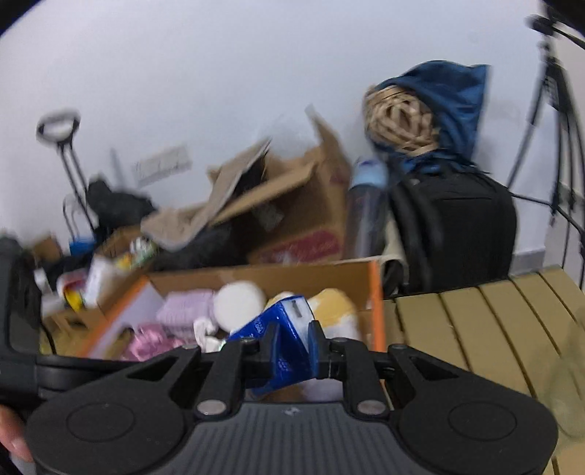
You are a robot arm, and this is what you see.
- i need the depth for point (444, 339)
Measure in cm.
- 24.8 cm
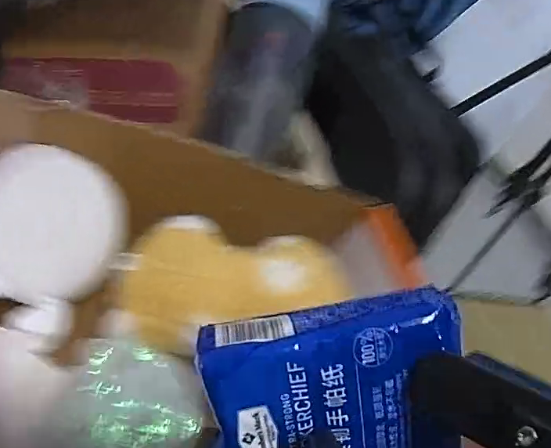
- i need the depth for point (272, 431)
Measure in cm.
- 15.1 cm
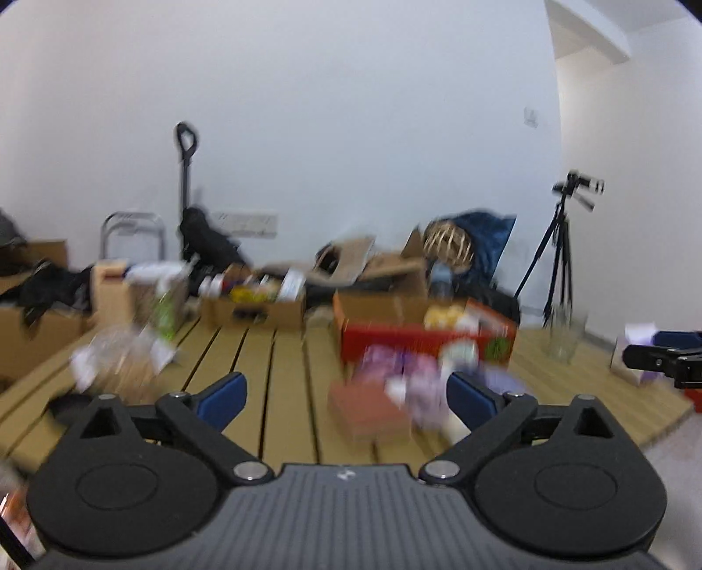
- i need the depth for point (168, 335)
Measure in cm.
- 55.9 cm
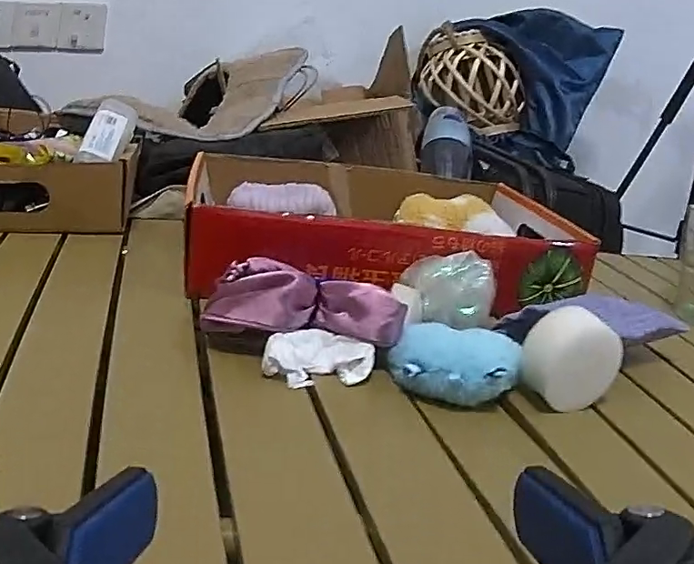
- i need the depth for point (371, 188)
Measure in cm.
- 71.6 cm
